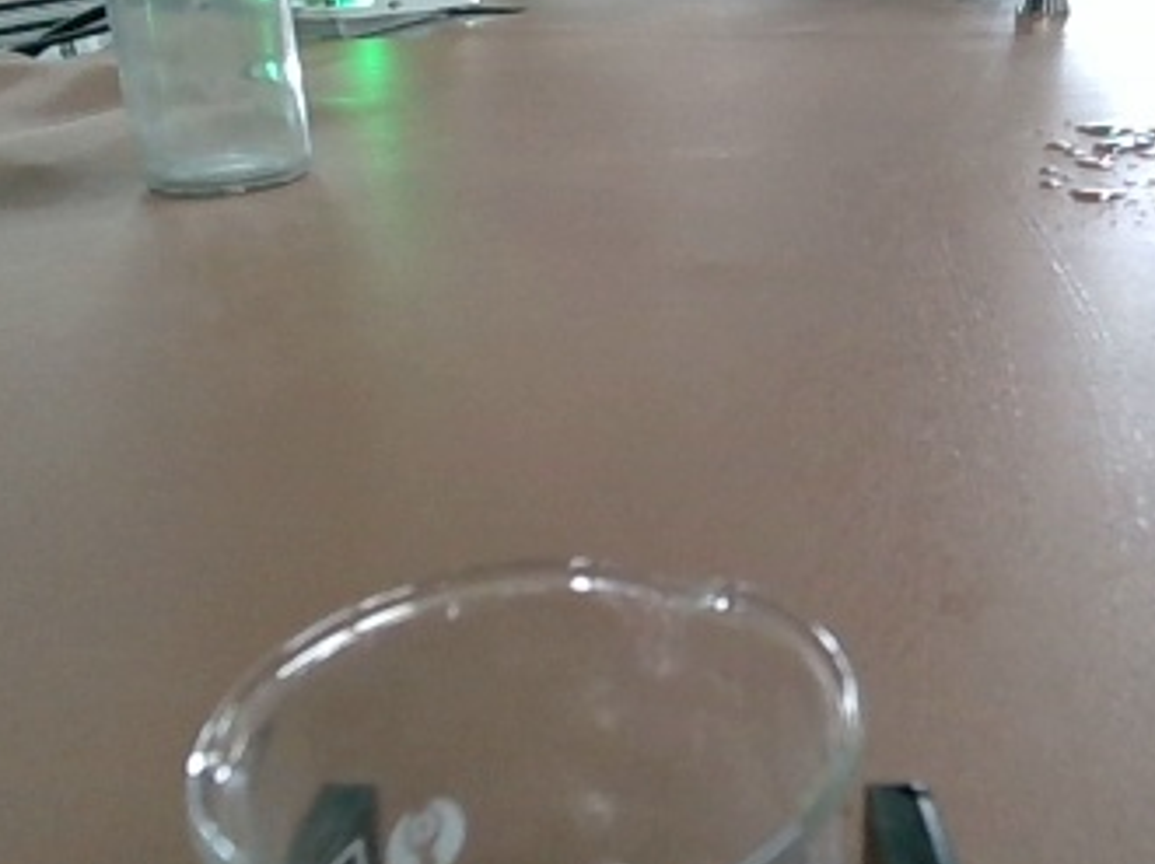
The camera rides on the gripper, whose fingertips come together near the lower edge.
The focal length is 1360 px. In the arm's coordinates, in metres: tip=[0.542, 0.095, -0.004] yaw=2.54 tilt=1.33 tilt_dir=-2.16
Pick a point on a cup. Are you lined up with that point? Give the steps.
Cup: pixel (523, 813)
Where the gripper would land if lowered vertically: (626, 855)
Gap right in the image ≈ -0.011 m
Gap up in the image ≈ -0.005 m (measured in the arm's xy plane; from this camera angle, the point appears above the landing spot)
Image right, in the arm's axes = (cos(yaw), sin(yaw)) = (cos(2.54), sin(2.54)) = (-0.824, 0.566)
Image up, in the arm's axes = (-sin(yaw), cos(yaw)) = (-0.566, -0.824)
Move = gap right * image right + gap up * image up = -0.011 * (-0.824, 0.566) + (-0.005) * (-0.566, -0.824) = (0.012, -0.002) m
Target = tip + move = (0.542, 0.095) + (0.012, -0.002) = (0.554, 0.093) m
Length of the move = sqrt(0.012^2 + (-0.002)^2) = 0.012 m
Lined up (within 0.02 m)? 0.012 < 0.02, so yes
